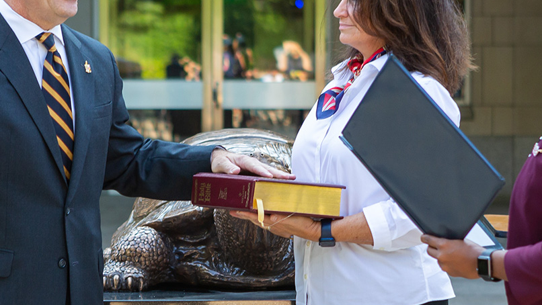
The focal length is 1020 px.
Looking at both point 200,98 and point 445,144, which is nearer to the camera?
point 445,144

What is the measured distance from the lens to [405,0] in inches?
93.3

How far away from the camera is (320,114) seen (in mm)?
2484

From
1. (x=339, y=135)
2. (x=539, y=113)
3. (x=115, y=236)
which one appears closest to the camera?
(x=339, y=135)

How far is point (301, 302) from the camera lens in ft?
8.14

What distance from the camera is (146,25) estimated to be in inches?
518

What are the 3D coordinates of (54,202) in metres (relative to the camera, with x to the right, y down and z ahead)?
(-0.51, 0.12, 2.40)

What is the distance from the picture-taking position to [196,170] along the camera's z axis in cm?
270

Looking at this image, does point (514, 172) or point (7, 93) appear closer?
point (7, 93)

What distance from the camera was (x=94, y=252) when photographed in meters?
2.50

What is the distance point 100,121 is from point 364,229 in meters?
0.74

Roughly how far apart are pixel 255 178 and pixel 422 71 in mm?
468

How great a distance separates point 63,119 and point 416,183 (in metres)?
0.92

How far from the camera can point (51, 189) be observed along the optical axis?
2389 mm

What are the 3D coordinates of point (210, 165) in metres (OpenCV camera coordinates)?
(-0.16, 0.04, 2.70)

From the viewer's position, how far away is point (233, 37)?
1318cm

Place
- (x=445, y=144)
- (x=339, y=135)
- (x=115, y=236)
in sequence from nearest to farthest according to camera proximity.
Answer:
(x=445, y=144) < (x=339, y=135) < (x=115, y=236)

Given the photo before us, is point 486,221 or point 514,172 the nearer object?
point 486,221

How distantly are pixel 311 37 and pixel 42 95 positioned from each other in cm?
1098

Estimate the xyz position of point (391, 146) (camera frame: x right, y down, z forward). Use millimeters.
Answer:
(238, -11, 2021)

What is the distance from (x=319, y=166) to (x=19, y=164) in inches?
27.6

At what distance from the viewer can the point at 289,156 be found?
310cm

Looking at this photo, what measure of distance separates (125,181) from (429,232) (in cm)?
103
